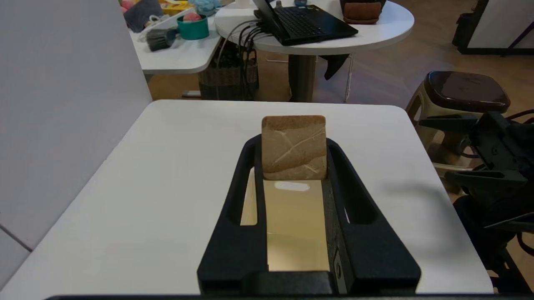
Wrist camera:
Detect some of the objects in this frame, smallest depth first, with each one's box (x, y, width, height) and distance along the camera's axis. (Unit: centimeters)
1. black paint brush: [146, 29, 33, 23], 87.2 cm
2. black laptop: [254, 0, 104, 46], 87.4 cm
3. white round table: [215, 0, 199, 102], 93.4 cm
4. green bowl: [177, 15, 32, 25], 94.9 cm
5. brown plastic stool: [406, 71, 104, 81], 107.1 cm
6. wicker basket: [199, 59, 60, 41], 130.9 cm

